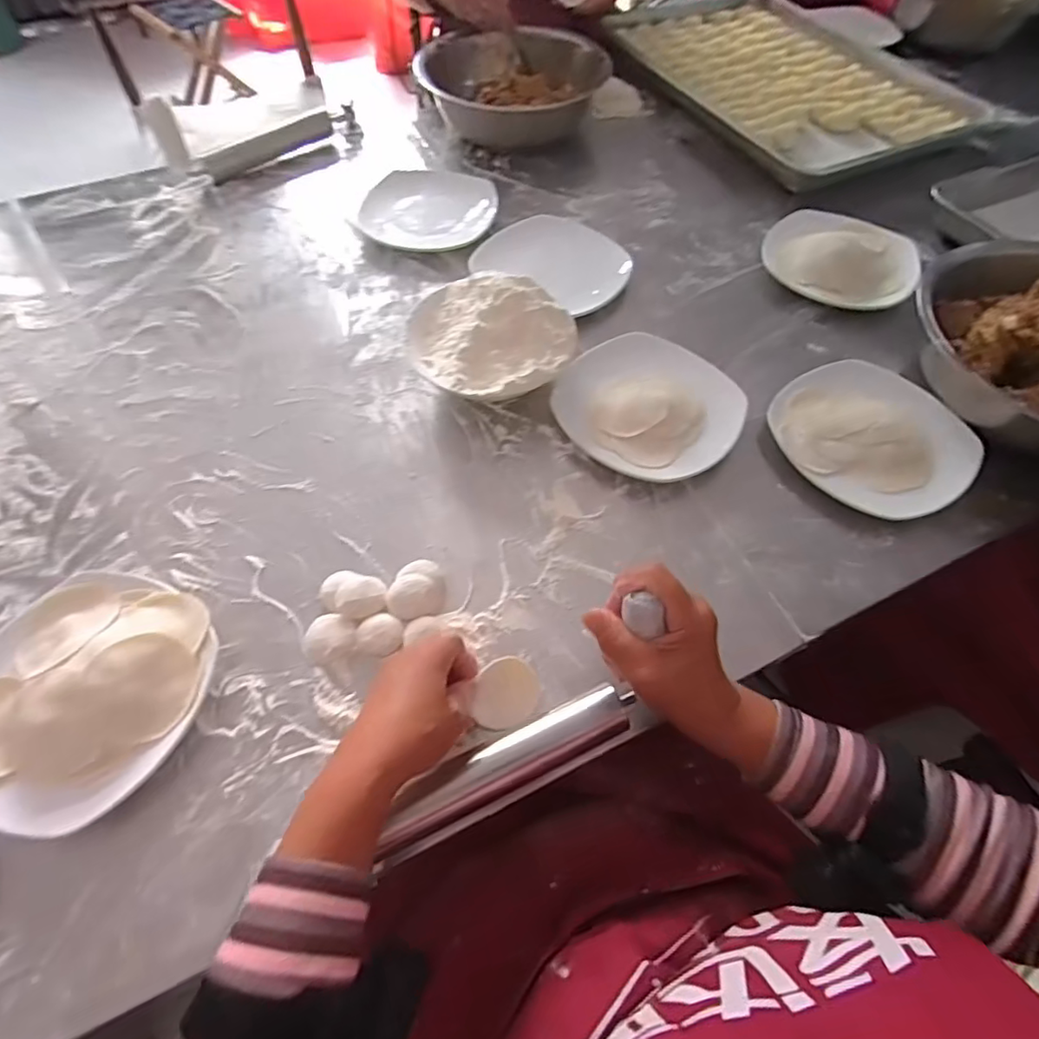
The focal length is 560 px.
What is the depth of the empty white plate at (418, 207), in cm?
75.5
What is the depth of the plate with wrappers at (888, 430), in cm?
56.9
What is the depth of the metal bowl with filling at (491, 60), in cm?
88.1
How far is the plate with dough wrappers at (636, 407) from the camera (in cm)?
57.2
